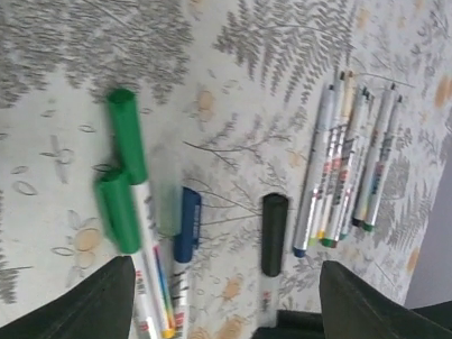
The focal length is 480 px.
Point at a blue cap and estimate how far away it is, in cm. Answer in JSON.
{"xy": [186, 239], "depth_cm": 25.9}
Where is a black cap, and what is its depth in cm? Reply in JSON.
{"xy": [275, 203], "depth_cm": 19.4}
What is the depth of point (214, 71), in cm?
25.4
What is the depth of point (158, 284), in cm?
25.0
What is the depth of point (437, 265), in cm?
73.6
